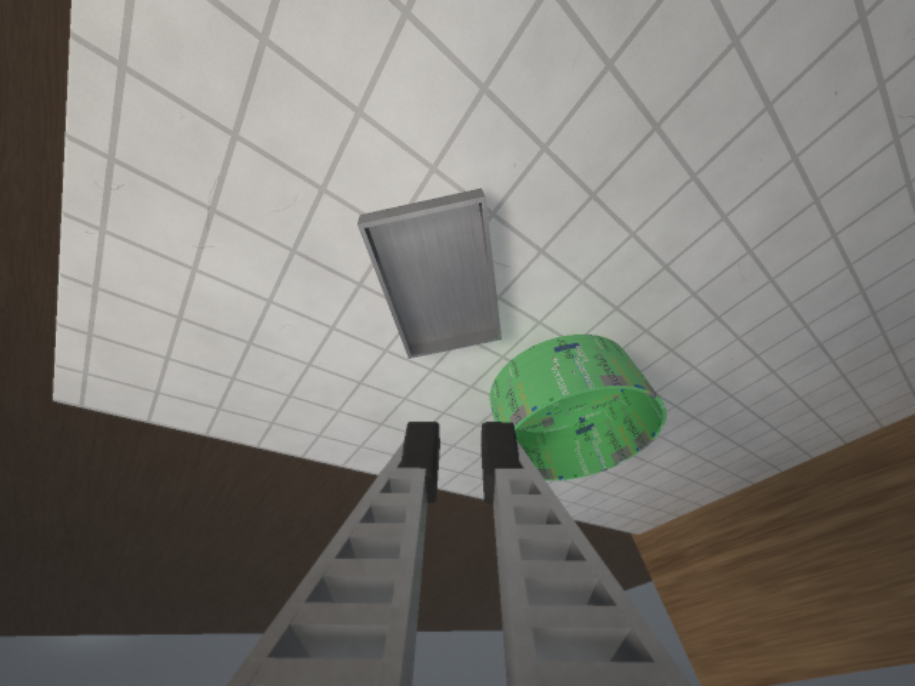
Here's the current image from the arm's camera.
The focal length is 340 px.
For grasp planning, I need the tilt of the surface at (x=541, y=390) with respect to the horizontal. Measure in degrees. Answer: 89
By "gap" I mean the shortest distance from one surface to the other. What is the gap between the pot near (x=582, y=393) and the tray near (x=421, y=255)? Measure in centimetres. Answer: 3
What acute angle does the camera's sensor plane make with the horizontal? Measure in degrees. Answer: 42
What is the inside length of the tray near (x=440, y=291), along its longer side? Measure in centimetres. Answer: 10
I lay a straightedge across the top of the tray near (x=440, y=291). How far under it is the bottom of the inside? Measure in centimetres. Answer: 1
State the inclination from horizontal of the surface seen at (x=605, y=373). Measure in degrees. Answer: 89
